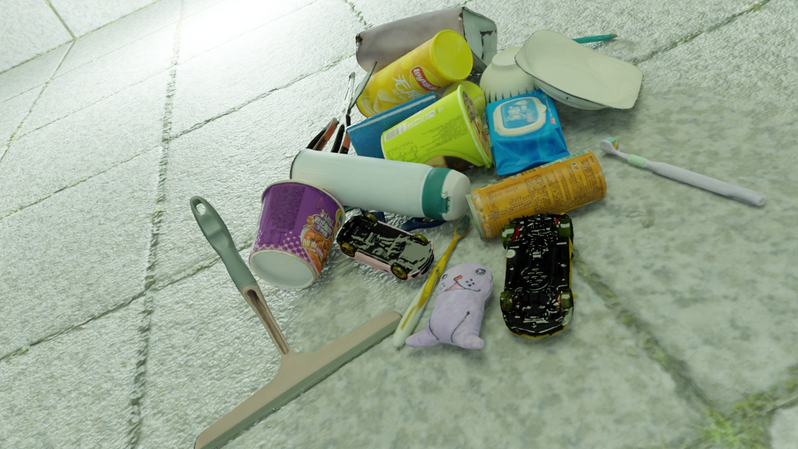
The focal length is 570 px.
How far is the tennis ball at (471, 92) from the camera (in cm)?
83.3
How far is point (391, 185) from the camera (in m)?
0.671
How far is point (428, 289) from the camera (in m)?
0.616
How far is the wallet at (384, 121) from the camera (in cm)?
81.5
